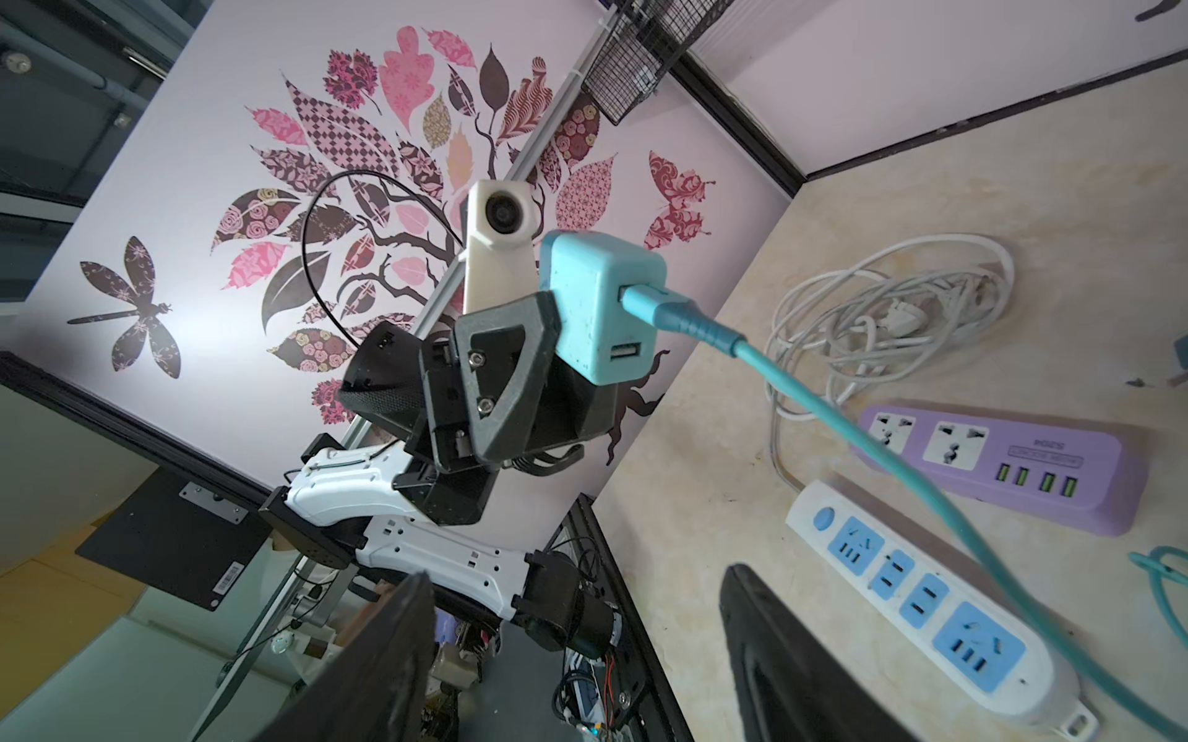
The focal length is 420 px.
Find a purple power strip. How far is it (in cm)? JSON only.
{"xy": [1066, 475], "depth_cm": 25.2}
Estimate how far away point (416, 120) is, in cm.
70.9
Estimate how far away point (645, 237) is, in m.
0.81
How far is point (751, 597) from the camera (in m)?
0.08
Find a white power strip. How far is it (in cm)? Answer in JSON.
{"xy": [975, 640], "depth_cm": 24.8}
